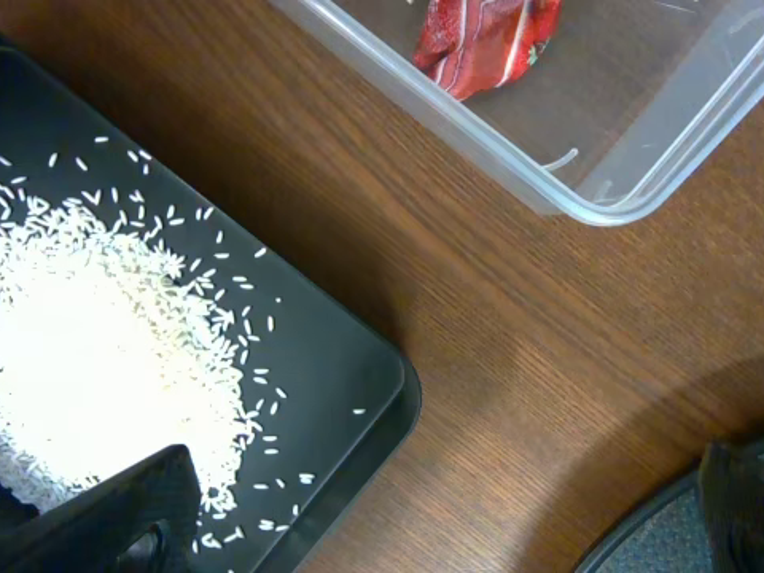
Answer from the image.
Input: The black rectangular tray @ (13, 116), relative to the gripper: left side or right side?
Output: I'm going with left.
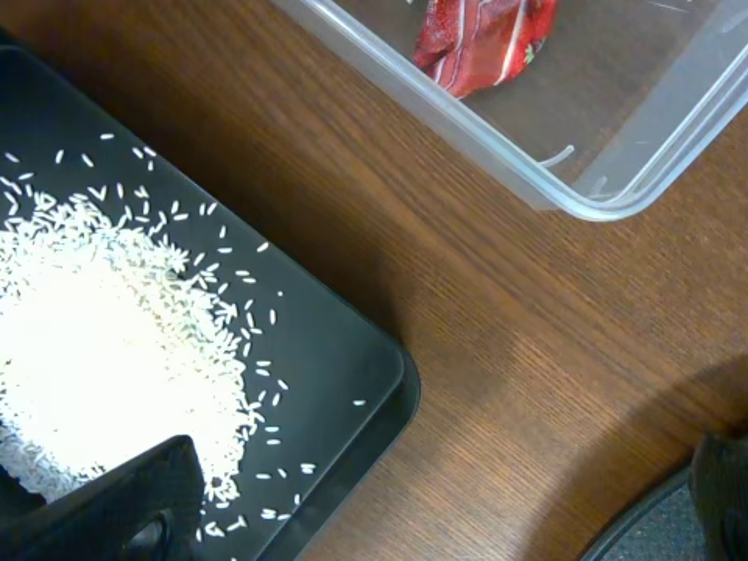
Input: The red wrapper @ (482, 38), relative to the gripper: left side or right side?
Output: I'm going with right.
